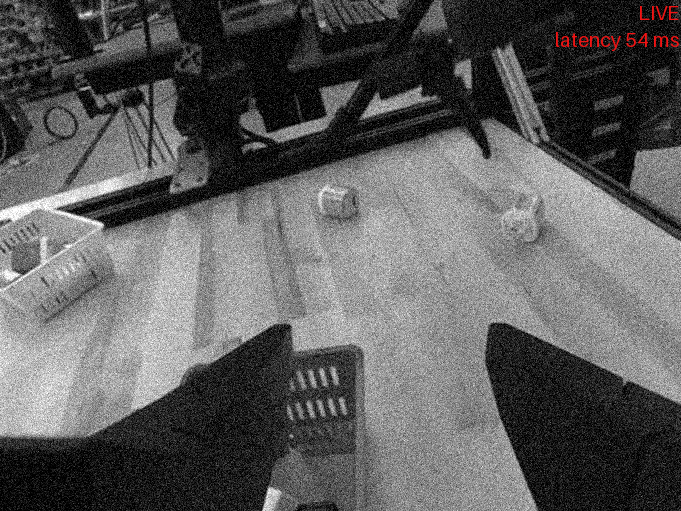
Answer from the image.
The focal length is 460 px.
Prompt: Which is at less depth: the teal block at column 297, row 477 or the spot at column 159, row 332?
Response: teal block at column 297, row 477

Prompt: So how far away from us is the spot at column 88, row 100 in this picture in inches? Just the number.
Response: 36.3

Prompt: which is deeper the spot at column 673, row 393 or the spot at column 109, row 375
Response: spot at column 109, row 375

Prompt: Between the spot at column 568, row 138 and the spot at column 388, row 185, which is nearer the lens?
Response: spot at column 388, row 185

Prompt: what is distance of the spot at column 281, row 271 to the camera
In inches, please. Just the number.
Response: 17.2

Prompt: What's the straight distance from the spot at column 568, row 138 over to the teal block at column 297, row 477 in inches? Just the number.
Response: 23.3

